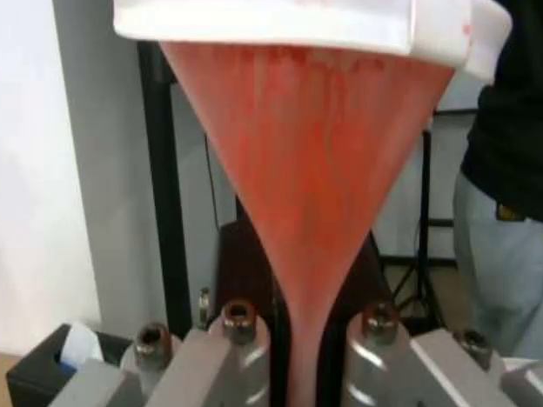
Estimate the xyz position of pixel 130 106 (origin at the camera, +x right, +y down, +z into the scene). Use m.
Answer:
(-0.277, -0.141, 0.820)

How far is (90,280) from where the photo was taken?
0.74 m

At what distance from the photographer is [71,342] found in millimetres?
657

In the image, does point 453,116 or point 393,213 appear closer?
point 453,116

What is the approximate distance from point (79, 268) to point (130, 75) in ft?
0.96

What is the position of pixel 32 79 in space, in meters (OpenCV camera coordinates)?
(-0.388, -0.151, 0.673)

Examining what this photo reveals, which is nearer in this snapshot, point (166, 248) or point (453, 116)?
point (166, 248)

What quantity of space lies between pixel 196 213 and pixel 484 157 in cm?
65.4

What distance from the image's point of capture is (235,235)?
4.85 inches

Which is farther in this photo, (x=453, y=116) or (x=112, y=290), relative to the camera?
(x=453, y=116)

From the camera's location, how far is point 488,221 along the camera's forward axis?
852 millimetres

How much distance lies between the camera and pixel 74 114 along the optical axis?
27.00 inches

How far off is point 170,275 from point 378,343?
0.80 metres

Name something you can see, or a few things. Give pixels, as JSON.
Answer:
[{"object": "cup", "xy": [309, 174]}]

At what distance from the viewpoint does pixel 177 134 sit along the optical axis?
38.90 inches

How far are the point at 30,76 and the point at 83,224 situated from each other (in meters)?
0.20

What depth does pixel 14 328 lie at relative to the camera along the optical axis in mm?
818

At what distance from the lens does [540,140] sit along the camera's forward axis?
77.0cm
